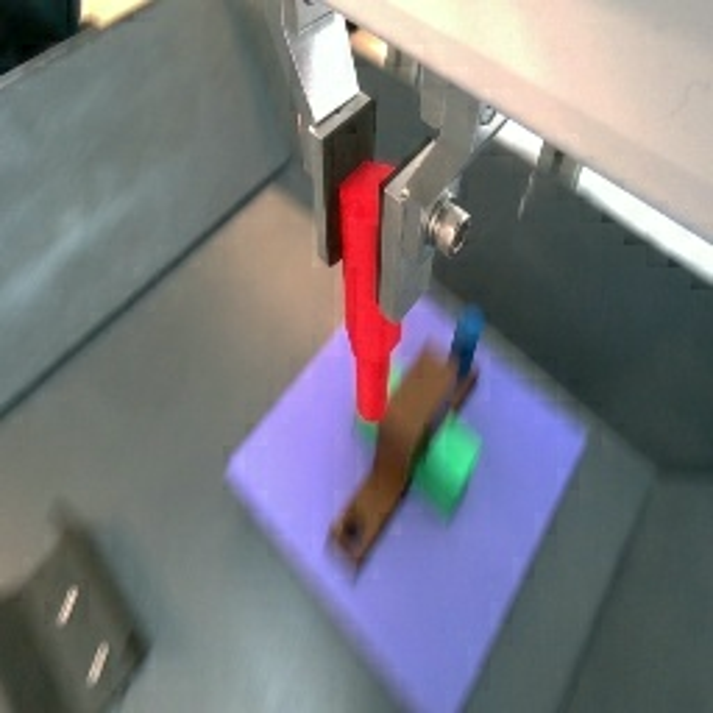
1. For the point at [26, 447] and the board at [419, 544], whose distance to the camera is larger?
The point at [26, 447].
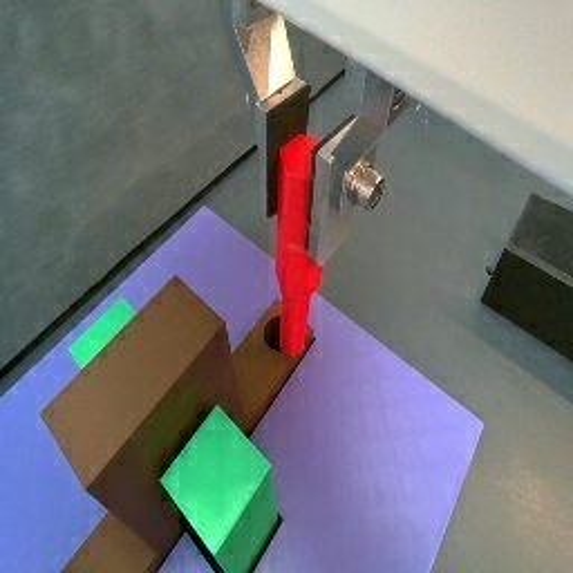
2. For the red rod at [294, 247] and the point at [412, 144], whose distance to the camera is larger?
The point at [412, 144].
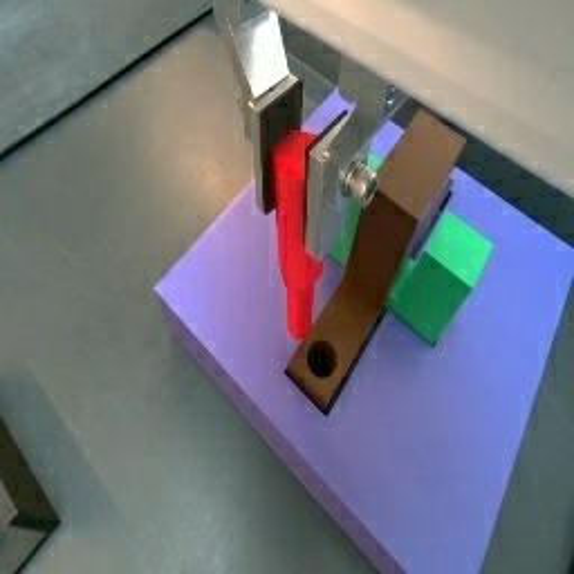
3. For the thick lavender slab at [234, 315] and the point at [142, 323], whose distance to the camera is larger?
The point at [142, 323].
